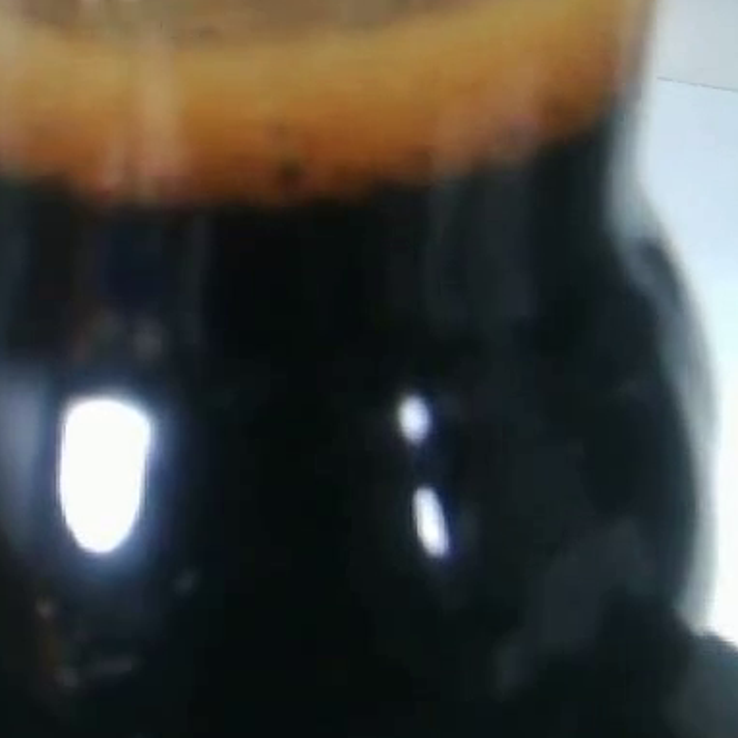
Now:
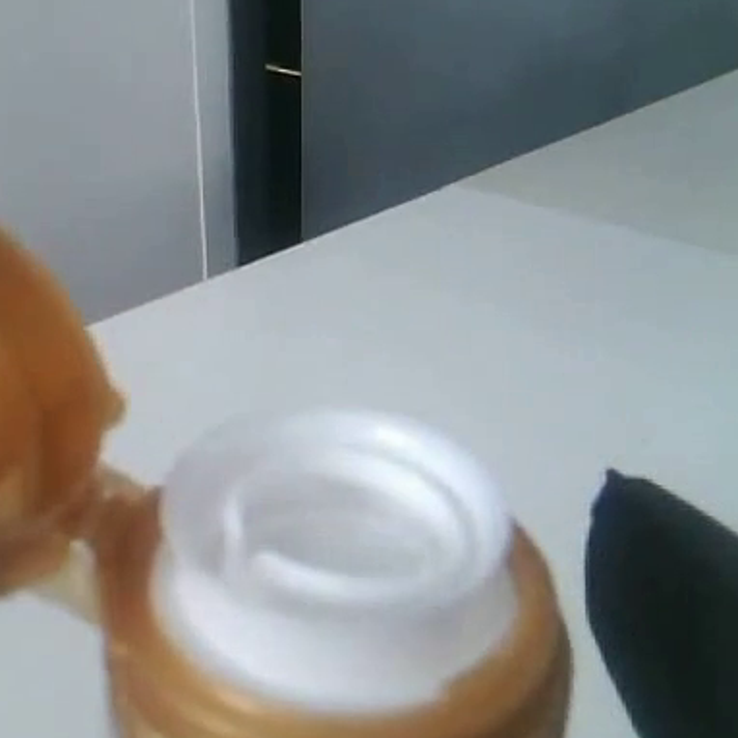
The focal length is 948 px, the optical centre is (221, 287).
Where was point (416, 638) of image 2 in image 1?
moved
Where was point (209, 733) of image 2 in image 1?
moved
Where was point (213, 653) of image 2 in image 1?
moved
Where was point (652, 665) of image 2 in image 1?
on the gripper
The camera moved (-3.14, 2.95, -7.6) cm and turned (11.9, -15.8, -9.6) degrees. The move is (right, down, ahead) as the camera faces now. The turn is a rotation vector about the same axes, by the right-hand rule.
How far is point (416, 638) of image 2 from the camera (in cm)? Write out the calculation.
In image 1: it moved, so can't triangulate
Depth by eye ≈ 7.2 cm
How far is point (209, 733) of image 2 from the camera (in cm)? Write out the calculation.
In image 1: it moved, so can't triangulate
Depth by eye ≈ 7.1 cm
